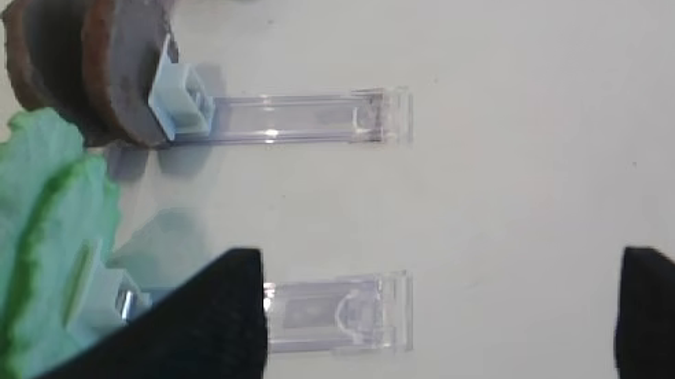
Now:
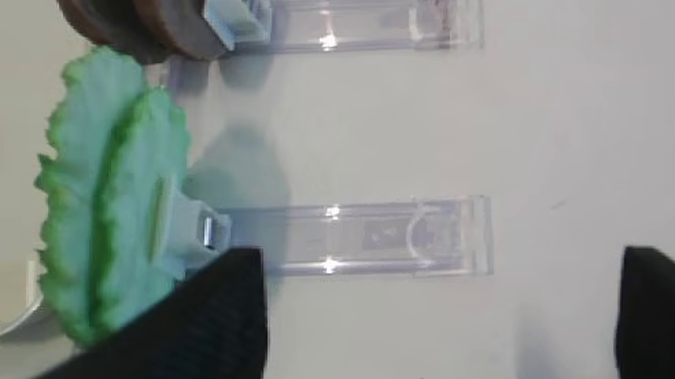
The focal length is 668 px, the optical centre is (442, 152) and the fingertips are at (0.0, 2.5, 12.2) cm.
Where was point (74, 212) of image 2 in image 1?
[1, 245]
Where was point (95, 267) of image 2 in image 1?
[11, 306]
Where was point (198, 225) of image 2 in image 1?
[118, 294]
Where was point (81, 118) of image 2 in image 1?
[20, 161]
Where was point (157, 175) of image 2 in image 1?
[83, 240]
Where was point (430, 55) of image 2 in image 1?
[361, 147]
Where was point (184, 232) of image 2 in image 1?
[103, 299]
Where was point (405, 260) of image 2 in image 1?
[329, 336]
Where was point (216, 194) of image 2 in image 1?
[139, 276]
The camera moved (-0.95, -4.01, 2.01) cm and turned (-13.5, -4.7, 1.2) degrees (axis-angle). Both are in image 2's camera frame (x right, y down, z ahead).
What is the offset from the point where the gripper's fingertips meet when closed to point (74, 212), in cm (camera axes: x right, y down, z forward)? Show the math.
In image 1: (1, 245)
Lens distortion: small
With the camera's turn undone = (1, 245) rotated by (13.5, 4.7, -1.2) degrees = (79, 94)
Parallax in y = 94 − 212 = -118 px
Pixels from centre = 94 − 152 = -58 px
Depth = (focal length × move down − pixels from centre × move ahead) / parallax = (668 × (-4.01) − (-58) × 2.01) / (-118) = (-2678.68 − (-116.58)) / (-118) = -2562.1 / (-118) = 21.7 cm
Right of the camera ≈ -11.8 cm
Down from the camera ≈ 1.9 cm
From the fingertips = (right, down, depth) − fingertips = (-11.8, 1.9, 21.7) − (0.0, 2.5, 12.2) = (-11.8, -0.6, 9.5) cm
Would closing now pinch that exact spot? no
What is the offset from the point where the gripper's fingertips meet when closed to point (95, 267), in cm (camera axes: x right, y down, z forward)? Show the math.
In image 1: (11, 306)
Lens distortion: small
With the camera's turn undone = (11, 306) rotated by (13.5, 4.7, -1.2) degrees = (96, 150)
Parallax in y = 150 − 267 = -117 px
Pixels from centre = 150 − 152 = -2 px
Depth = (focal length × move down − pixels from centre × move ahead) / parallax = (668 × (-4.01) − (-2) × 2.01) / (-117) = (-2678.68 − (-4.02)) / (-117) = -2674.66 / (-117) = 22.9 cm
Right of the camera = (x − centre x) × depth / focal length = (95 − 442) × 22.9 / 668 = -11.9 cm
Down from the camera = (y − centre y) × depth / focal length = (267 − 152) × 22.9 / 668 = 3.9 cm
From the fingertips = (right, down, depth) − fingertips = (-11.9, 3.9, 22.9) − (0.0, 2.5, 12.2) = (-11.9, 1.4, 10.7) cm
Would closing now pinch that exact spot? no
